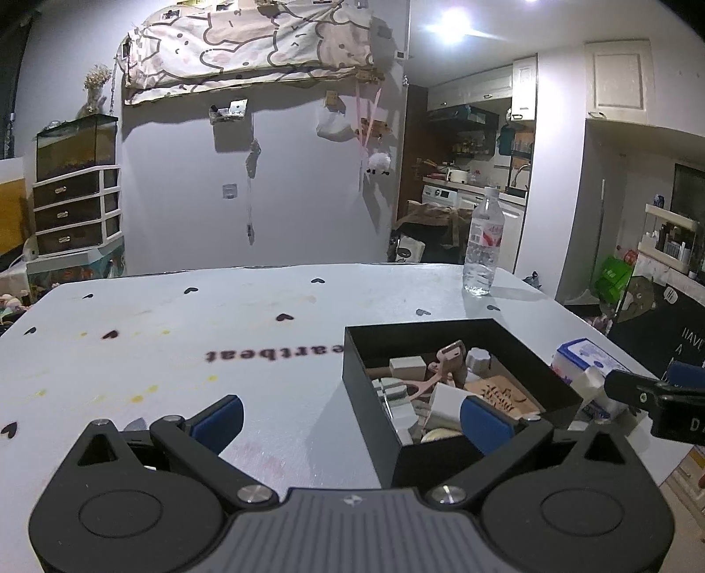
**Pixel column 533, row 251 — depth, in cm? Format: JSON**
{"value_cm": 180.0}

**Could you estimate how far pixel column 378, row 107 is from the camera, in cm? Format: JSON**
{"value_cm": 107.7}

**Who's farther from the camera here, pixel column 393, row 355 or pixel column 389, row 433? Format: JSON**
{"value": "pixel column 393, row 355"}

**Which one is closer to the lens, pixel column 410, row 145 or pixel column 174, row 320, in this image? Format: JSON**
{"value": "pixel column 174, row 320"}

